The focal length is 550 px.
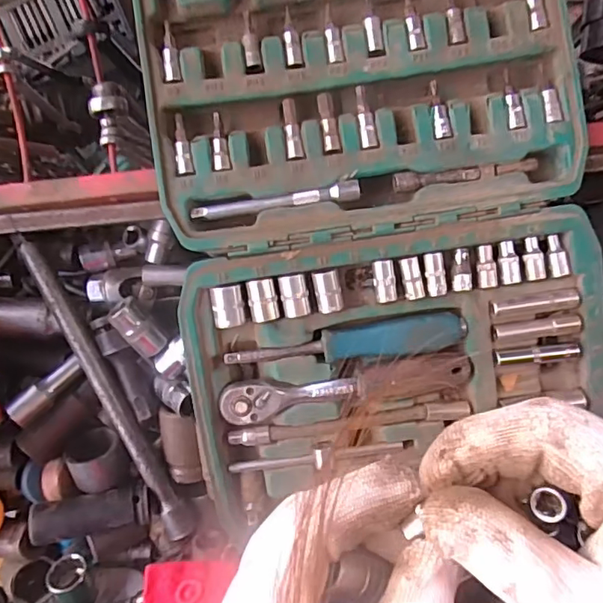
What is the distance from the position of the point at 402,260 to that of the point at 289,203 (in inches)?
2.96

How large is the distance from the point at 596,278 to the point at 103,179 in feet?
1.038

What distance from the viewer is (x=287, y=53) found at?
324mm

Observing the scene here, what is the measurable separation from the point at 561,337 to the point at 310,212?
17.7 cm

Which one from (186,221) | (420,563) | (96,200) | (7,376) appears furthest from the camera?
(7,376)

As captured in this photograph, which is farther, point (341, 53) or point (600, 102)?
point (600, 102)

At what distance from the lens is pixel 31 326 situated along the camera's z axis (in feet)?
1.275

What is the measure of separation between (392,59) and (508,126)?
7.9 centimetres

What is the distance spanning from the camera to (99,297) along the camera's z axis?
38.7 cm

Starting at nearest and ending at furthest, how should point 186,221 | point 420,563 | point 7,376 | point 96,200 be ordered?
point 420,563 → point 186,221 → point 96,200 → point 7,376

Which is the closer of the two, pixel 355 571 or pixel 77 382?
pixel 355 571

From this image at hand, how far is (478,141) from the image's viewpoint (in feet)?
1.047

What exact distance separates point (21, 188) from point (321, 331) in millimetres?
221

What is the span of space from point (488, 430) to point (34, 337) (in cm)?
32.6

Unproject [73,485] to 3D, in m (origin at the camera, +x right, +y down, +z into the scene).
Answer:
(-0.166, 0.134, 0.397)

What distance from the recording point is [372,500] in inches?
7.69

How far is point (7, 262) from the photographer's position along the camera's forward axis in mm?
396

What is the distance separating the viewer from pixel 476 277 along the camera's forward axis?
1.064ft

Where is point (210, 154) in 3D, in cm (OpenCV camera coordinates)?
(-5.4, -8.7, 32.3)

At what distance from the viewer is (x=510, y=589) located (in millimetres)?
173

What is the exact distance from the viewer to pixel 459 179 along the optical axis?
31.9 cm

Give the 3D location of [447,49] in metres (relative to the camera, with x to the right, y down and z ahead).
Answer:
(0.086, -0.149, 0.322)

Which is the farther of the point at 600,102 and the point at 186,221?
the point at 600,102
